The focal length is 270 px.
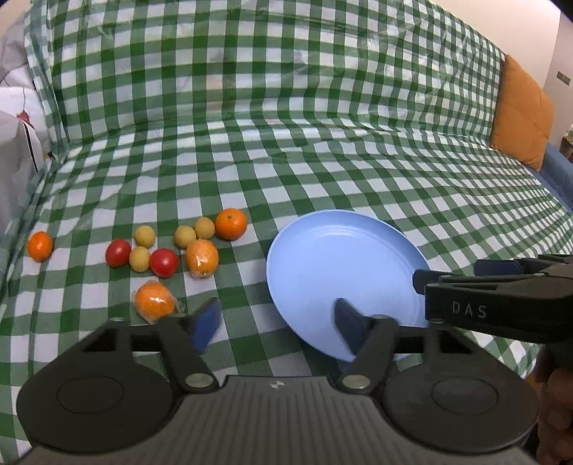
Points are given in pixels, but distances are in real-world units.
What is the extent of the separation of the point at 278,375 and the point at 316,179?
0.982 ft

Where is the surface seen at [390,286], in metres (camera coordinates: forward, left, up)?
(0.289, -0.130, -0.056)

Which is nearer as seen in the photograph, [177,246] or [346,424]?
[346,424]

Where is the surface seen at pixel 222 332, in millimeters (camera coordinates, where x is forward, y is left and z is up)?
(234, 53, -87)

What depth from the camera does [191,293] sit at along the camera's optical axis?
260 millimetres

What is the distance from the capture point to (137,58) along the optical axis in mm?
364

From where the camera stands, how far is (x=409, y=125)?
64.2 centimetres

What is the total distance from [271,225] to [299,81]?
37.3cm

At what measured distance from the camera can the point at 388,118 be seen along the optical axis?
0.62m

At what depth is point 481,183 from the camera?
538 millimetres

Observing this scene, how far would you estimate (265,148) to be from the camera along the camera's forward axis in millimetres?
459

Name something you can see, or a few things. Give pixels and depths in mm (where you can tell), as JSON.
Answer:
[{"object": "orange cushion", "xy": [521, 114]}, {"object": "white patterned fabric", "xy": [14, 125]}, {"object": "empty light-blue plate", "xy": [344, 258], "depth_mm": 311}]

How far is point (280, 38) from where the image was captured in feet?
1.44

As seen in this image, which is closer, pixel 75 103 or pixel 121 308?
pixel 121 308

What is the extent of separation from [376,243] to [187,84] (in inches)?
17.82

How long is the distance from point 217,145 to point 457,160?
0.62 m

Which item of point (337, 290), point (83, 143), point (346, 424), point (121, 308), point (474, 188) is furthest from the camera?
point (474, 188)

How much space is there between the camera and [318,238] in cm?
32.3
